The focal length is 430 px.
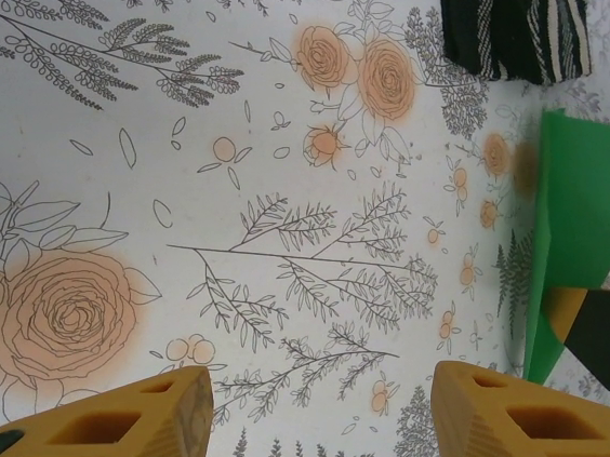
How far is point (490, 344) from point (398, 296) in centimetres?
10.2

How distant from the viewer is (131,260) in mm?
145

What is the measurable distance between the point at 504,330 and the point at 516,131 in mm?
138

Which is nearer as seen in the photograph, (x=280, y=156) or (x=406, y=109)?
(x=280, y=156)

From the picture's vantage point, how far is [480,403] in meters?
0.070

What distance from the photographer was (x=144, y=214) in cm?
14.7

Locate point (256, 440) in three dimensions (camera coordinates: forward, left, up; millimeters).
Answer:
(178, 20, -89)

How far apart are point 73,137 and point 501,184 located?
0.825ft

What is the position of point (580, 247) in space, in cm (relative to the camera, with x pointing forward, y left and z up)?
(27.6, -18.2, -1.3)

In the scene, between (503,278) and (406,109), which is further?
(503,278)

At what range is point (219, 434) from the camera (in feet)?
0.550

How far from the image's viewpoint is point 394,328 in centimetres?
22.4

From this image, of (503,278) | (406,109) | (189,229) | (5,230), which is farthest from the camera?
(503,278)

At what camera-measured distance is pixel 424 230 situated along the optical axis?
0.235 m

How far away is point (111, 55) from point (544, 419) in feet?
0.499

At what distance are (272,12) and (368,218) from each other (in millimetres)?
102

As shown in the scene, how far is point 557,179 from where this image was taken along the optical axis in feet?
0.933

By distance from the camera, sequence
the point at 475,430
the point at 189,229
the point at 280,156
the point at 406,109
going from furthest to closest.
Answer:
the point at 406,109, the point at 280,156, the point at 189,229, the point at 475,430

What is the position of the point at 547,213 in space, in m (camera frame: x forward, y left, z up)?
(0.281, -0.163, 0.010)

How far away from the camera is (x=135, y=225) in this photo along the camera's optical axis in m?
0.146

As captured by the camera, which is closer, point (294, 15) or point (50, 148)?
point (50, 148)

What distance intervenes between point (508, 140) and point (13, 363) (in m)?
0.291

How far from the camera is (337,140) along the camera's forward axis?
0.642 feet
